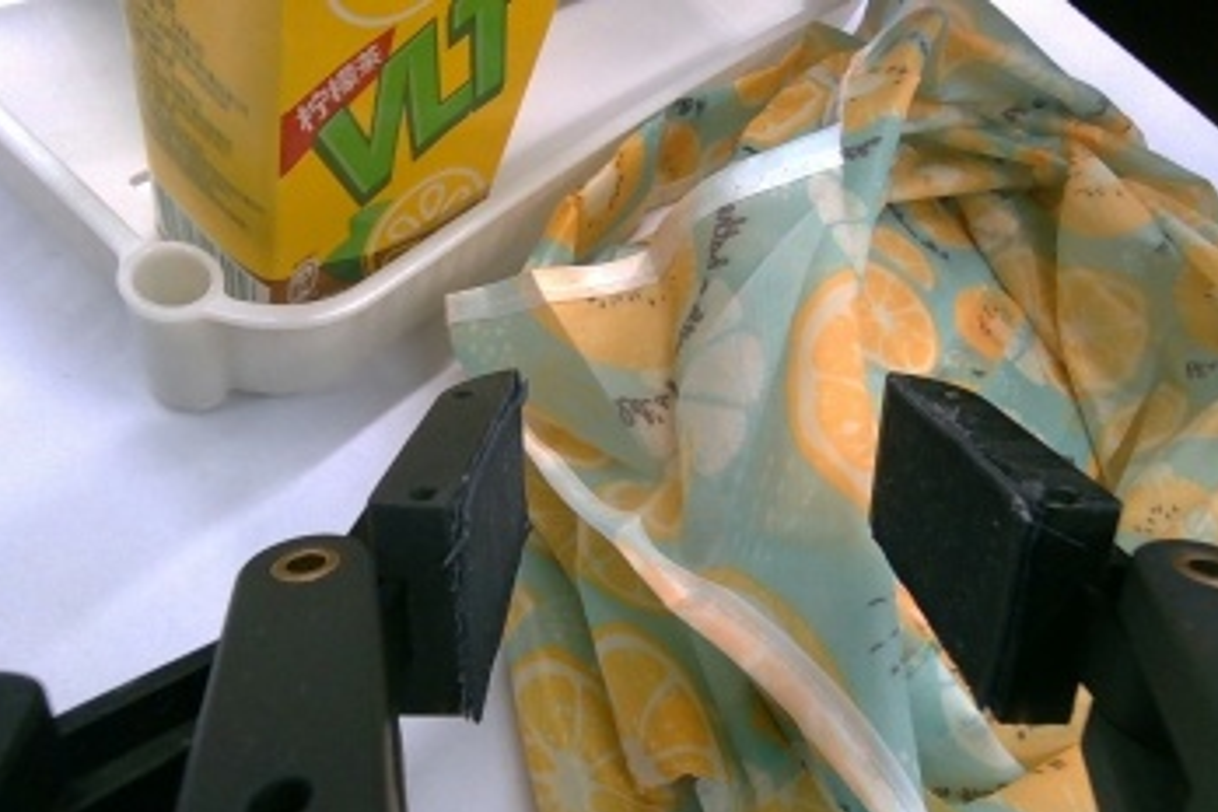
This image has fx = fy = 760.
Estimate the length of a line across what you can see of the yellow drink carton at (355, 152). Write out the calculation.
True size ≈ 7.0 cm
Edge pixels: (148, 152), (498, 152)
Size in the image = 498 - 148 = 350 px
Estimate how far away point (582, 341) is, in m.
0.15
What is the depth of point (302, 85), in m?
0.12
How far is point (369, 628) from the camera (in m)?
0.06
